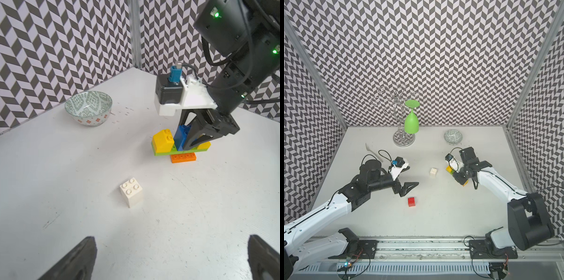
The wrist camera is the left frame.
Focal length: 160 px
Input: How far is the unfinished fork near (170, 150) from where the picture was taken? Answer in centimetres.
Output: 32.5 cm
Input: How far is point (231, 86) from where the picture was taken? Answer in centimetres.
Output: 21.6 cm
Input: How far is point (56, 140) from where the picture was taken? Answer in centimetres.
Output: 42.3 cm
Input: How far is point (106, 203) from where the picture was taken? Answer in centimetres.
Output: 31.0 cm
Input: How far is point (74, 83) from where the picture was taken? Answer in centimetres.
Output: 56.4 cm
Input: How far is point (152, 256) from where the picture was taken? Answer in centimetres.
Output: 24.6 cm
